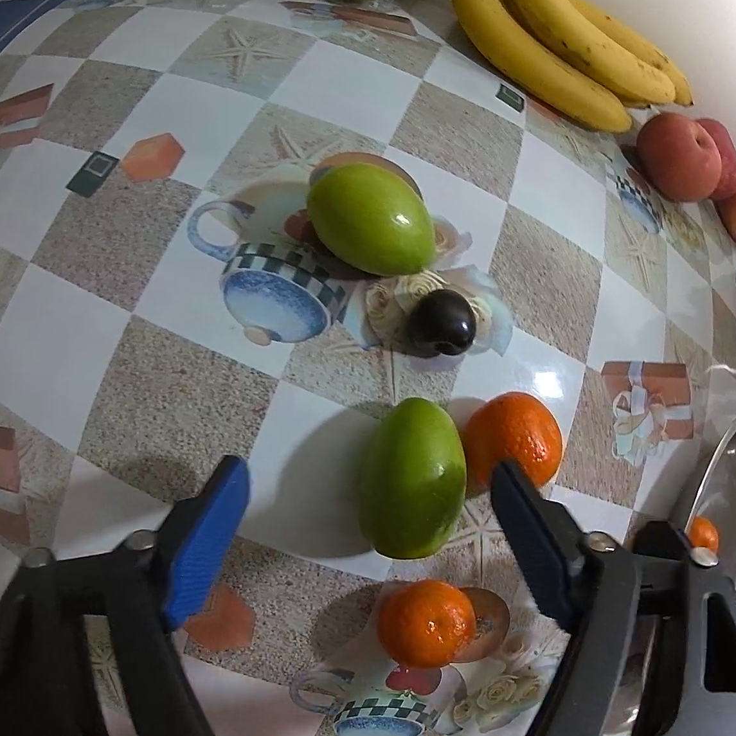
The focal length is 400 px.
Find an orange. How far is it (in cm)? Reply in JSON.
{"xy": [429, 619], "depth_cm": 11.3}
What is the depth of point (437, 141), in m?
0.18
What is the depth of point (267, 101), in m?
0.16
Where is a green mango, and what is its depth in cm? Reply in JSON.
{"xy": [414, 465], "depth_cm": 11.9}
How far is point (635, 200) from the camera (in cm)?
21.1
